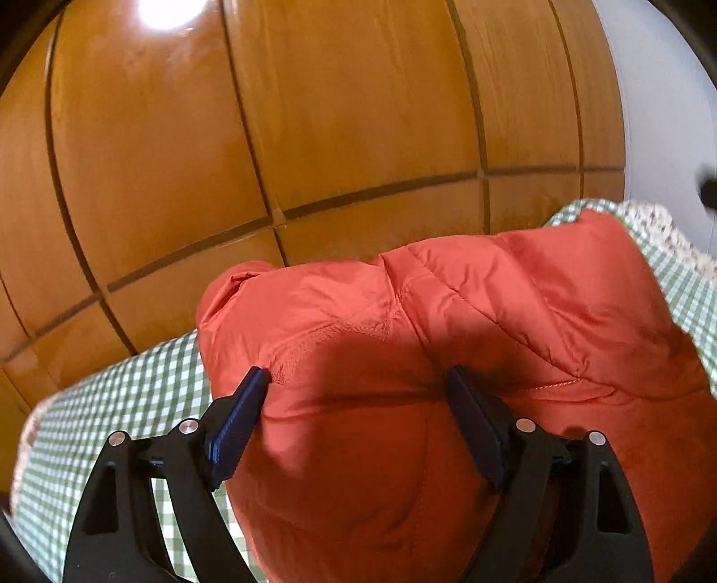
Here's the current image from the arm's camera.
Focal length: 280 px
**distance camera the spot at pixel column 262, row 252
(in metres)**
0.426

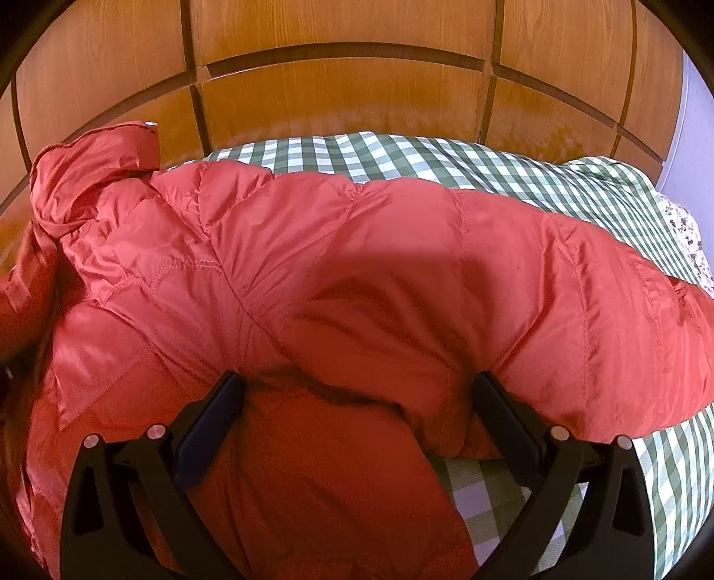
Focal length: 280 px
**distance camera the spot at pixel column 326, row 121
(in metres)**
0.295

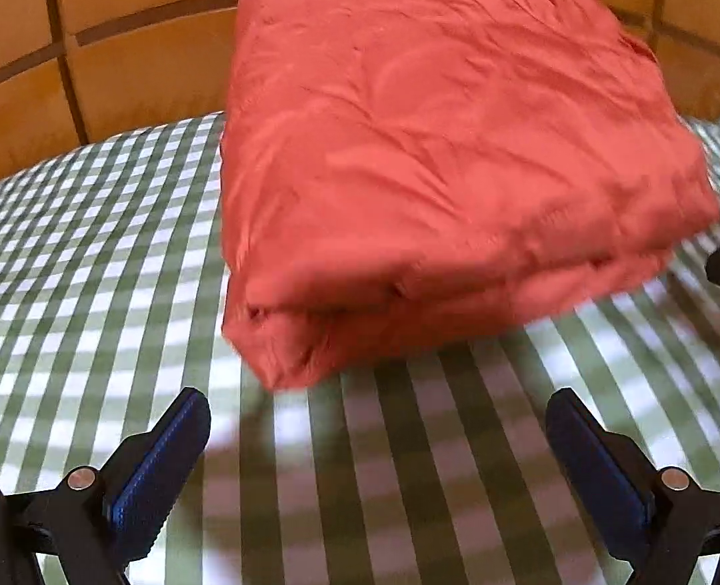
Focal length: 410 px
**distance camera the spot at pixel column 337, row 584
(in metres)**
0.110

